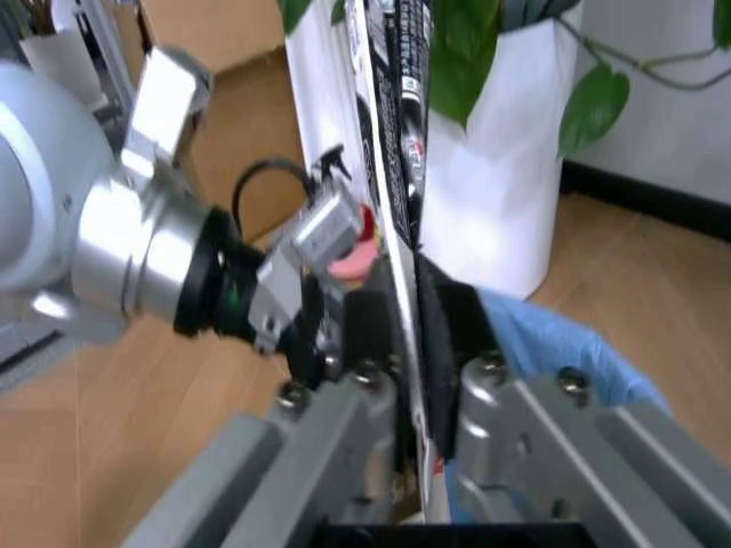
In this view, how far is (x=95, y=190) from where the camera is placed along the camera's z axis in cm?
20.3

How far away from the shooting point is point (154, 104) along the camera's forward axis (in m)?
0.19

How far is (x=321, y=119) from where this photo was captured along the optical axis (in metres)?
0.97

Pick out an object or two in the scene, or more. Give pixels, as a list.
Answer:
- wrapper (400, 171)

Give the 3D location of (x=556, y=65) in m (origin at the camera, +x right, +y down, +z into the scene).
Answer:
(0.305, -0.251, 0.574)

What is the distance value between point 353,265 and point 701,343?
69.2 centimetres

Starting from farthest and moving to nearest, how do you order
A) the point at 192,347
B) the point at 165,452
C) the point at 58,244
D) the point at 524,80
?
the point at 192,347 > the point at 165,452 > the point at 524,80 > the point at 58,244

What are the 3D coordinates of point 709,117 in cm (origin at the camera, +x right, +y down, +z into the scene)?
(69.7, -24.5, 73.4)

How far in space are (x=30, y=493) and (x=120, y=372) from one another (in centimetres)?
23.0

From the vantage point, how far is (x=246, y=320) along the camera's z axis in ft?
0.74

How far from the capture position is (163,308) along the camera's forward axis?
214mm

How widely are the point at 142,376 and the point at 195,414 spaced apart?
0.20 meters

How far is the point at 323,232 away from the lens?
0.22m

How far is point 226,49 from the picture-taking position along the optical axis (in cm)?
89.6

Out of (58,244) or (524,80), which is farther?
(524,80)

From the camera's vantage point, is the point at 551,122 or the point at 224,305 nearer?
the point at 224,305

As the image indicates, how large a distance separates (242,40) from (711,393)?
1.07m

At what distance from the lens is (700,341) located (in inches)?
24.87
